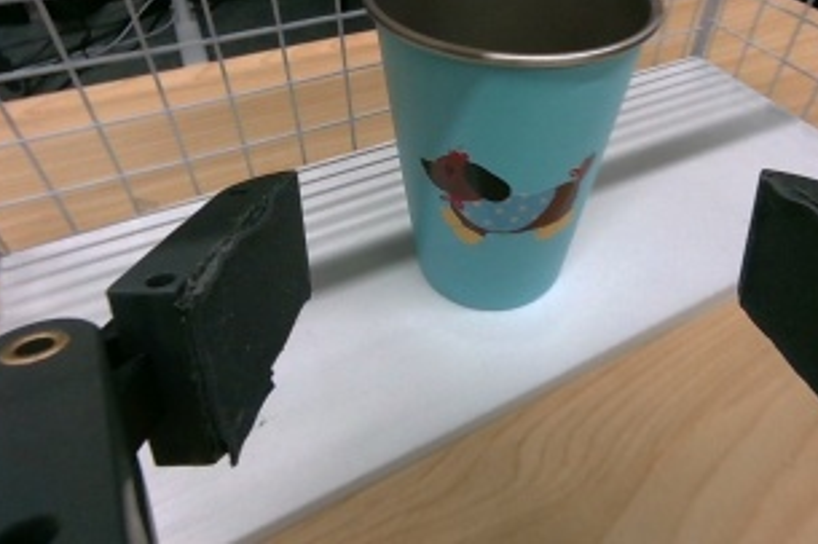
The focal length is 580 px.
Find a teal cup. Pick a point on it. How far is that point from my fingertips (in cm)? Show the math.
Where the fingertips would meet: at (535, 261), depth ≈ 11.4 cm
Teal cup: at (516, 17), depth ≈ 20.5 cm
Ahead = object depth − fingertip depth = 20.5 − 11.4 = 9.1 cm
Right of the fingertips ≈ 0.1 cm
Down from the fingertips ≈ -8.0 cm
Straight-line distance = √(ahead² + right² + down²) = √(9.1² + 0.1² + (-8.0)²) = 12.1 cm
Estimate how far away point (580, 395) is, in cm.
22.1
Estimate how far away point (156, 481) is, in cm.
18.4
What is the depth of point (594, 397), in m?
0.22
